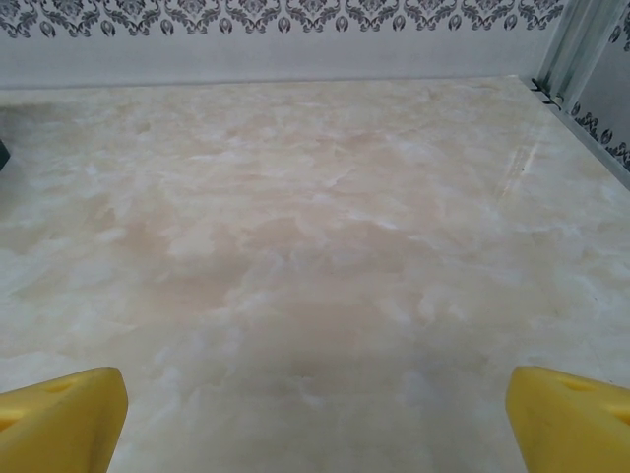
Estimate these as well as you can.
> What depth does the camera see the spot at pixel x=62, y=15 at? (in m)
0.379 metres
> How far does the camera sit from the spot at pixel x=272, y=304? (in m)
0.208 metres
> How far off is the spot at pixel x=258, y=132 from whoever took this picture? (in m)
0.330 metres
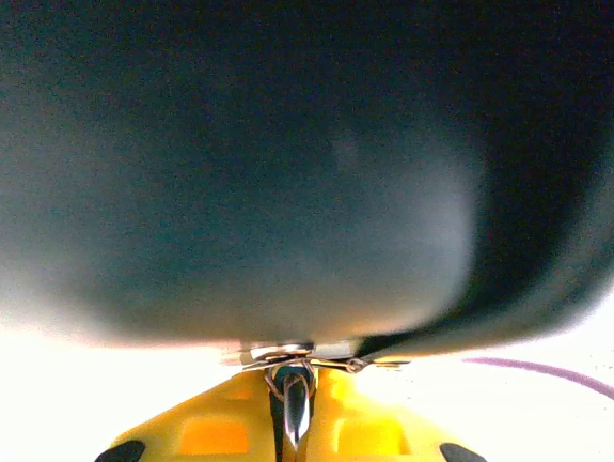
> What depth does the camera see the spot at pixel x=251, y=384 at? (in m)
0.083 metres
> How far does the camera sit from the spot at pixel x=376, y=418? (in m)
0.071 metres
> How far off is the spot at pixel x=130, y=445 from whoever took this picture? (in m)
0.060 metres
